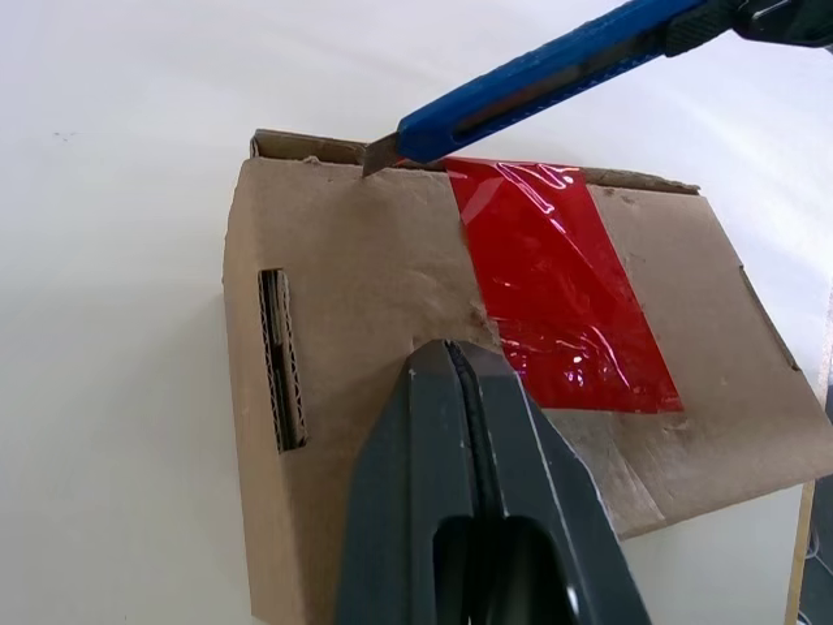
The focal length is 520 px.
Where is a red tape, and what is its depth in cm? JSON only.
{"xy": [579, 345], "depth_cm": 11.8}
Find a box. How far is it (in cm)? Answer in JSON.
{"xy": [348, 270], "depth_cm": 10.5}
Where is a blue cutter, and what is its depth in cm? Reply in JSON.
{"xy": [643, 31], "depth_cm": 9.0}
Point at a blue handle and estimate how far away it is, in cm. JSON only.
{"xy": [430, 136], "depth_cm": 10.2}
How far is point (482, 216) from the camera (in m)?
0.123
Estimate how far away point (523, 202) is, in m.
0.128
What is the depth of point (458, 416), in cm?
6.7
